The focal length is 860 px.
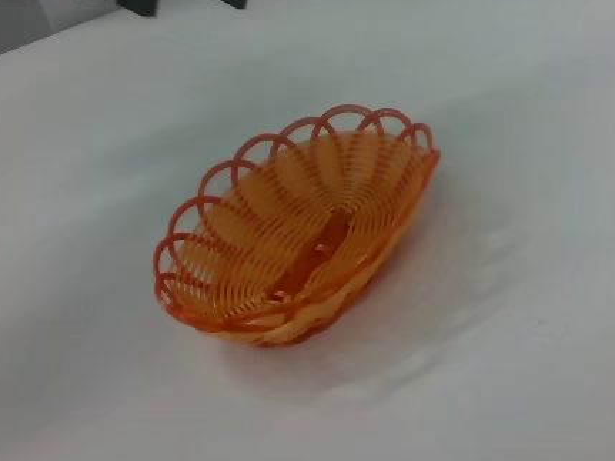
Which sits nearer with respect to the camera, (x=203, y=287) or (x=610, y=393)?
(x=610, y=393)

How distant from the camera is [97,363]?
501mm

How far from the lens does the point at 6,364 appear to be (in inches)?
20.51

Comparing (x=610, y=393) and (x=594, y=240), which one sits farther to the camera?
(x=594, y=240)

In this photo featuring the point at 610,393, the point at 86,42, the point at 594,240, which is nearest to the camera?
the point at 610,393

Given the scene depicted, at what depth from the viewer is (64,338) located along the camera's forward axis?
0.525 meters

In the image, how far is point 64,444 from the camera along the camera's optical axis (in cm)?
45.8

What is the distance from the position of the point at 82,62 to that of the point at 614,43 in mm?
511

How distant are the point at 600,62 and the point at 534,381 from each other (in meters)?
0.293

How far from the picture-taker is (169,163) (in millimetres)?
660

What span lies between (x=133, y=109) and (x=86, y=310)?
26.0 cm

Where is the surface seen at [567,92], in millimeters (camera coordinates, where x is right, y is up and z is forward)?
(178, 95, 589)

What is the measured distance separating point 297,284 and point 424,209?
0.317 ft

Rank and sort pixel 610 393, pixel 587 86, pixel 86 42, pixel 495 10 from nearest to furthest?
1. pixel 610 393
2. pixel 587 86
3. pixel 495 10
4. pixel 86 42

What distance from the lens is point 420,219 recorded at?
526 mm

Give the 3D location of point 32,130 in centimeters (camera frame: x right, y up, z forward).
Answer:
(-24.2, 8.8, 76.5)

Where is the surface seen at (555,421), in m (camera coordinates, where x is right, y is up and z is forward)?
(0.110, -0.085, 0.389)

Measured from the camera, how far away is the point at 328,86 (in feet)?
2.260

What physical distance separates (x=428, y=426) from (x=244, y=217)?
186 mm

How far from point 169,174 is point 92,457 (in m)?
0.254

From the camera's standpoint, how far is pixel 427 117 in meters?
0.612

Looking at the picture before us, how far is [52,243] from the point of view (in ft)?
2.009

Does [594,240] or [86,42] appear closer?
[594,240]
